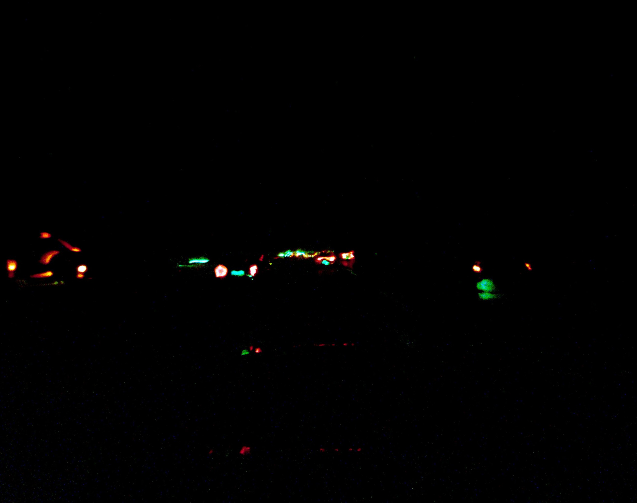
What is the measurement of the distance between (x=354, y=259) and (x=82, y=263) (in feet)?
110

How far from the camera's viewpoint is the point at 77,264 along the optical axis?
652 cm

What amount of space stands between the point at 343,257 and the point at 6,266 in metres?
34.5

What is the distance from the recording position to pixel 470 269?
575 centimetres

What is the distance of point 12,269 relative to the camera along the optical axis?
519 cm

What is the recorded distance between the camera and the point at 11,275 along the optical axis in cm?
516

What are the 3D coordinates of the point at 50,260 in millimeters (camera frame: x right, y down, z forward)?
(-6767, 266, 5907)

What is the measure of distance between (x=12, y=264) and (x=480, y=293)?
33.6 ft

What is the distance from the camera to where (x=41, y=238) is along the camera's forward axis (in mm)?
5830

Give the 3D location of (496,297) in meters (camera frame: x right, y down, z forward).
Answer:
(3.43, 0.91, 4.70)

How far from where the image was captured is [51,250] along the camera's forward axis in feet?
19.7

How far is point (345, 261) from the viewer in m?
38.0

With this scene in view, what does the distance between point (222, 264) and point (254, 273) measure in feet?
3.68

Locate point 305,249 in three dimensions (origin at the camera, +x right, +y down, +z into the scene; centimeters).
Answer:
(-438, -19, 6117)

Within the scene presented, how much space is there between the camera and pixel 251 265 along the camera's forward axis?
8490 millimetres

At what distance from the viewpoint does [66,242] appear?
6371 millimetres
